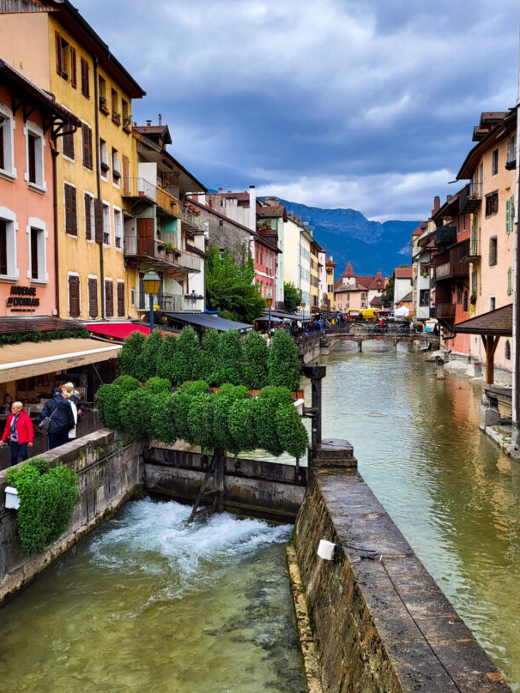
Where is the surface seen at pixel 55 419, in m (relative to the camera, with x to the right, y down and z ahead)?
(-4.67, 1.67, 12.49)

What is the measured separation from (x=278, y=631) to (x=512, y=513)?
754cm

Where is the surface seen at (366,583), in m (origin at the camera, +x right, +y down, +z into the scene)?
(1.30, 2.89, 6.76)

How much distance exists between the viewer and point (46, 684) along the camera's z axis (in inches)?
302

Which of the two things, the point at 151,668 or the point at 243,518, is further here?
the point at 243,518

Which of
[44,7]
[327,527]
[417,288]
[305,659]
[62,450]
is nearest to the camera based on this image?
[305,659]

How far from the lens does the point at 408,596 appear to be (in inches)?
254

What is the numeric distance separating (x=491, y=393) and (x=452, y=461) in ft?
13.2

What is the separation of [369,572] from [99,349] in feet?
37.8

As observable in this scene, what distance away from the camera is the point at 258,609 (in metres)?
9.59

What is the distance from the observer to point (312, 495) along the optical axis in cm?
1143

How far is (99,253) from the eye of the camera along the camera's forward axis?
23289 mm

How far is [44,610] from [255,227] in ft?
183

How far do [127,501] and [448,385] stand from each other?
1053 inches

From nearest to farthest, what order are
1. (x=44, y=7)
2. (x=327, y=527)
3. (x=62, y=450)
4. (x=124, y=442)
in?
1. (x=327, y=527)
2. (x=62, y=450)
3. (x=124, y=442)
4. (x=44, y=7)

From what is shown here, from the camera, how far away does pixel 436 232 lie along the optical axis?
161 feet

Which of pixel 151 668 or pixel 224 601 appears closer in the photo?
pixel 151 668

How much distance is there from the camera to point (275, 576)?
10.8 m

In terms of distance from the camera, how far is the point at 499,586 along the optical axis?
1014cm

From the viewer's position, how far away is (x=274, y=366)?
13.3 metres

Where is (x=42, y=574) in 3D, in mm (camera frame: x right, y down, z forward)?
(-4196, 4385, 10663)

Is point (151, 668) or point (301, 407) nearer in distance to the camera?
point (151, 668)

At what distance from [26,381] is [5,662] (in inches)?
456
